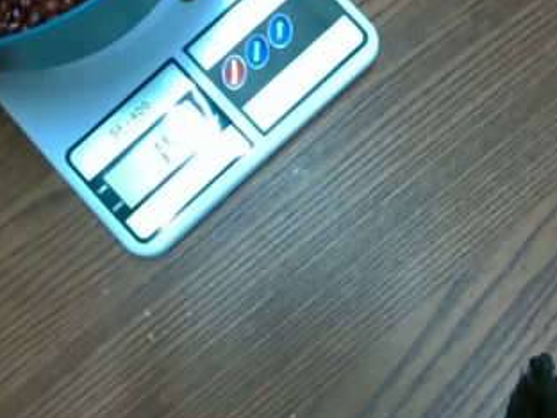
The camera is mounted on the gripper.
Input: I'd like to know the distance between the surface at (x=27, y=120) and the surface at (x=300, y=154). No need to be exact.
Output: 5 in
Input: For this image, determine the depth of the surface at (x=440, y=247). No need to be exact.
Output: 11 in
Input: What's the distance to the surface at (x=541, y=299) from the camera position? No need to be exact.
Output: 10 in
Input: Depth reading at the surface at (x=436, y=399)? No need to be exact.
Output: 10 in
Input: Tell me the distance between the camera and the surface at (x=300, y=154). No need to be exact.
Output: 11 in
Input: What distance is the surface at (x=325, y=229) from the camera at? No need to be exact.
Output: 11 in
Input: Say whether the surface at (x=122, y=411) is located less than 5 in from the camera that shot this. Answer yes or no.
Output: no
